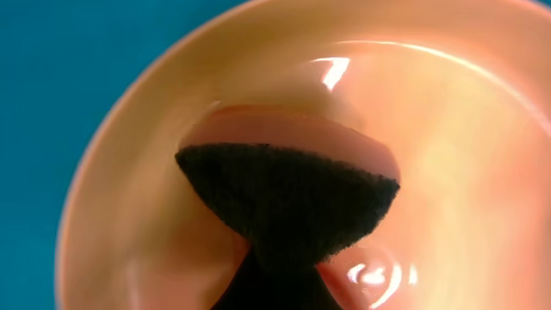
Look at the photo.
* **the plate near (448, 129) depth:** 9.9 centimetres
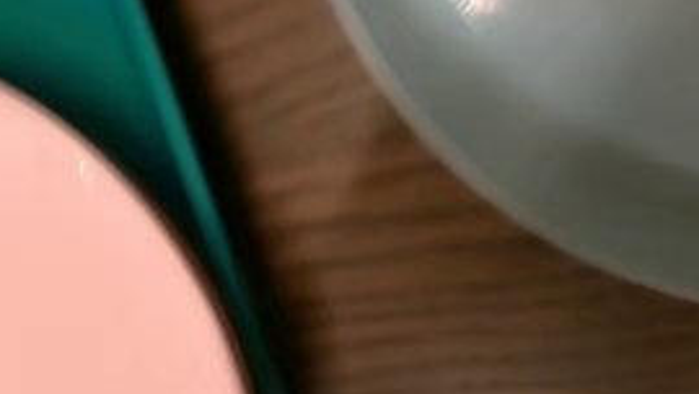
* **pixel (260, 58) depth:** 18.2 centimetres
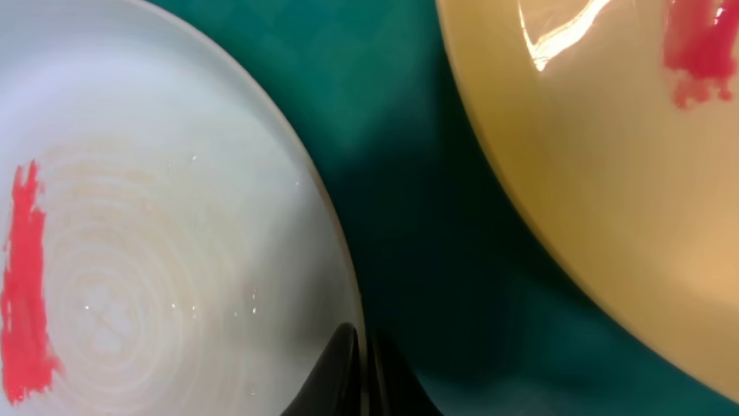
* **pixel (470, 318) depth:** 9.8 centimetres
